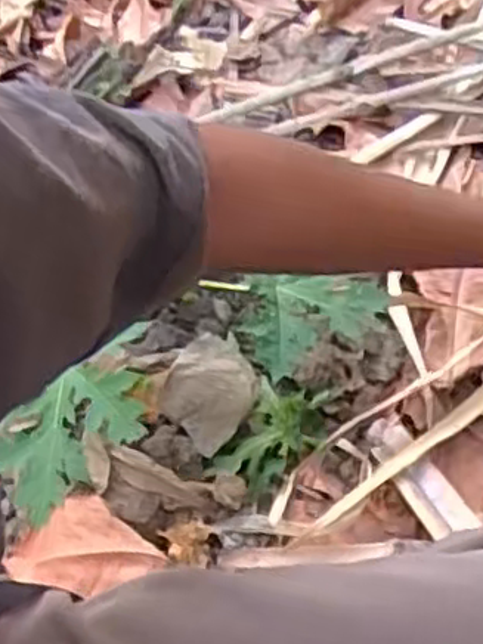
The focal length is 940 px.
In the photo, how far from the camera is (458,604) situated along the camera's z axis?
38.3 centimetres

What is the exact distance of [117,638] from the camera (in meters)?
0.453

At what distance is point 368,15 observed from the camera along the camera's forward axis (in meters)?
1.357

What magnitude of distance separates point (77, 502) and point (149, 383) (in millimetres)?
130

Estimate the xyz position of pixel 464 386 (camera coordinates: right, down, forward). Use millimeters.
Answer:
(235, 69, 996)

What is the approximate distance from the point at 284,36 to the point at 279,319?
2.411 feet

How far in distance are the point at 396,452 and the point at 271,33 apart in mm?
718

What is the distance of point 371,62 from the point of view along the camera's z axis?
4.132 feet

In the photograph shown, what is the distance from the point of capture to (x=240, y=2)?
139.3 cm

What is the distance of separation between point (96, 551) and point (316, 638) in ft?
1.428

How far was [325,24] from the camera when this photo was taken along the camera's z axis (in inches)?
53.52

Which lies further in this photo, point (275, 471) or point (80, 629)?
point (275, 471)

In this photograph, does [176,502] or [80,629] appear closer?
[80,629]

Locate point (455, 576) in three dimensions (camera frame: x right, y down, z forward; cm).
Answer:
(9.0, 10.8, 39.2)

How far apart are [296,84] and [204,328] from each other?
48.7 cm

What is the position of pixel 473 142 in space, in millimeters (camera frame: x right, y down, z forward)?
(296, -228, 1235)

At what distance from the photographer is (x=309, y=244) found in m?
0.520

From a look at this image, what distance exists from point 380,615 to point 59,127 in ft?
0.791

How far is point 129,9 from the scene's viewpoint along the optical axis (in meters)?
1.635

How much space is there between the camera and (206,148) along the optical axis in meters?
0.463
